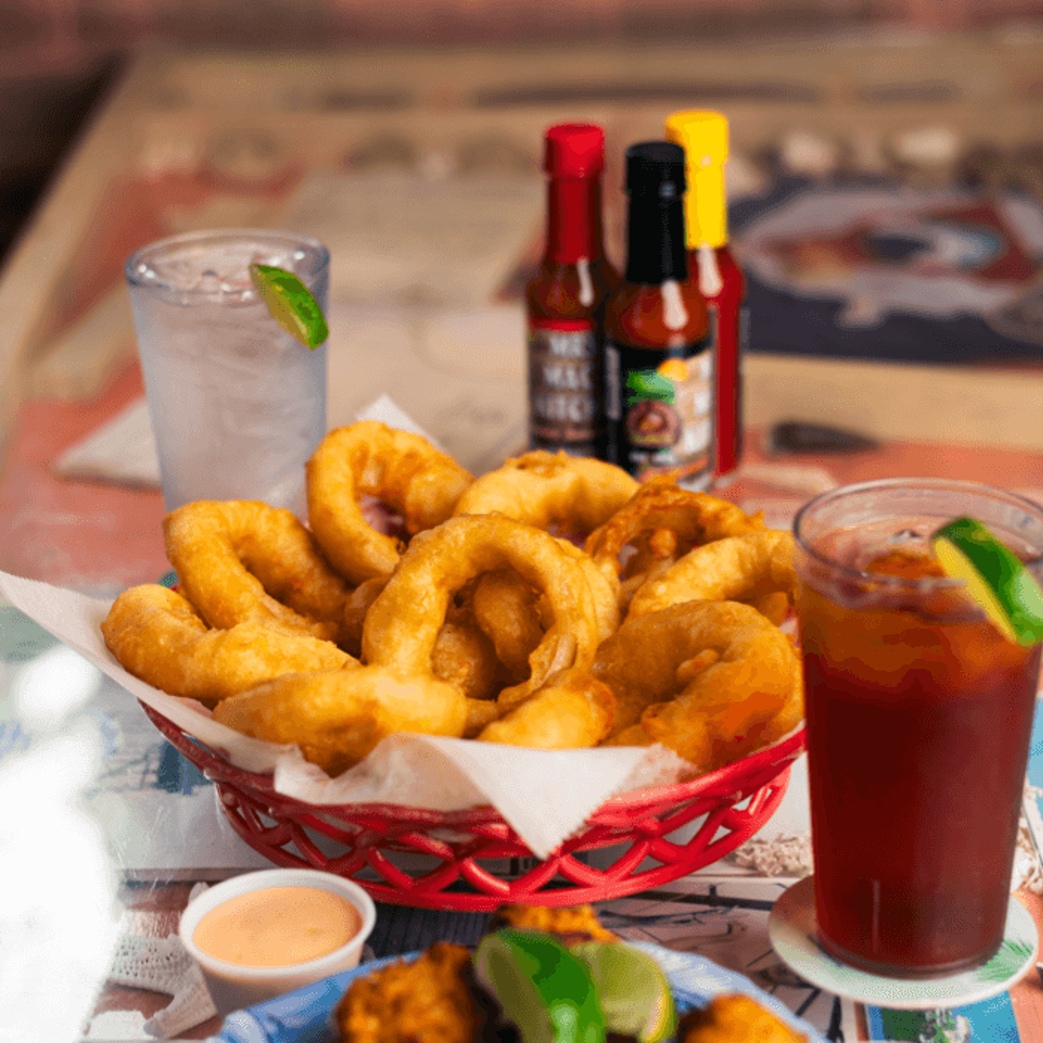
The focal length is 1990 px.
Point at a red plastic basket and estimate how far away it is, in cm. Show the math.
Position in the image: (490, 847)
Endpoints: (240, 833), (763, 824)
Span in the image = sqrt((763 - 240)^2 + (833 - 824)^2) = 523 px
True span ≈ 18.5 cm
Depth = focal length * true span / span in the image = 1990 * 18.5 / 523 = 70.4 cm
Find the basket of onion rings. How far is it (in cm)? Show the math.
Position in the image: (483, 660)
Endpoints: (102, 625), (799, 690)
Span in the image = sqrt((799 - 102)^2 + (690 - 625)^2) = 700 px
True span ≈ 26.6 cm
Depth = focal length * true span / span in the image = 1990 * 26.6 / 700 = 75.6 cm
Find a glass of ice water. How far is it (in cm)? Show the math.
Position in the image: (227, 367)
Endpoints: (212, 233), (245, 498)
Span in the image = sqrt((245 - 212)^2 + (498 - 233)^2) = 267 px
True span ≈ 13.3 cm
Depth = focal length * true span / span in the image = 1990 * 13.3 / 267 = 99.1 cm
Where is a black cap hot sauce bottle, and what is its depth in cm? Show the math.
Position in the image: (657, 333)
Endpoints: (651, 142), (663, 473)
Span in the image = sqrt((663 - 651)^2 + (473 - 142)^2) = 331 px
True span ≈ 15.7 cm
Depth = focal length * true span / span in the image = 1990 * 15.7 / 331 = 94.4 cm
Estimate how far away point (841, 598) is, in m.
0.66
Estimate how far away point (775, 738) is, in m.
0.73
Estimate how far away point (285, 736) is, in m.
0.70
